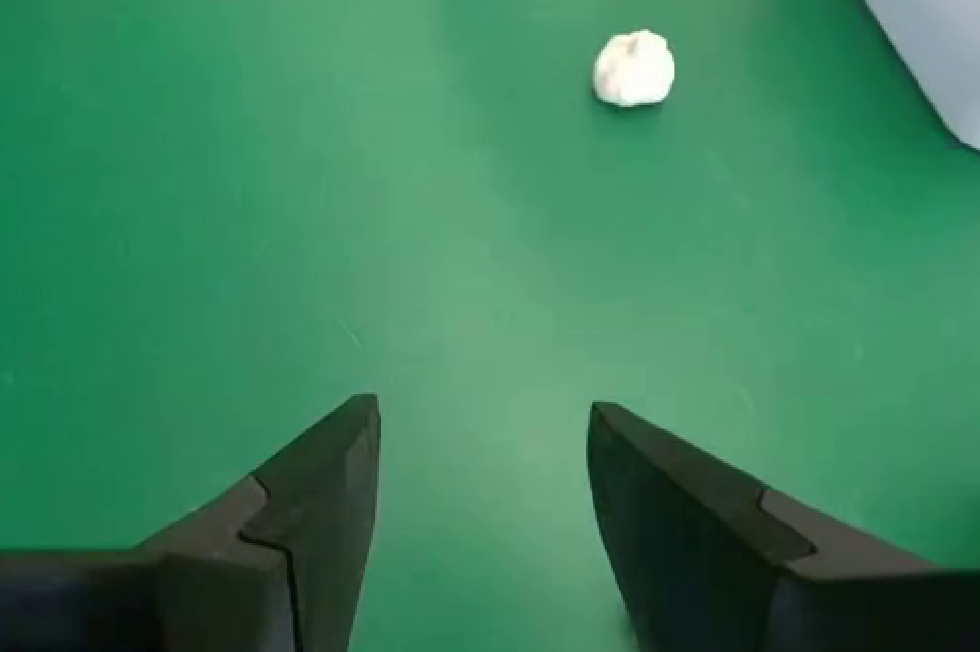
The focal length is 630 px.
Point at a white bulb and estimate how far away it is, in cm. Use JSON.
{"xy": [633, 75], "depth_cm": 27.6}
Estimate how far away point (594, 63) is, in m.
0.305
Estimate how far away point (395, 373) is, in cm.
25.2
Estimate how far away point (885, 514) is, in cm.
22.2
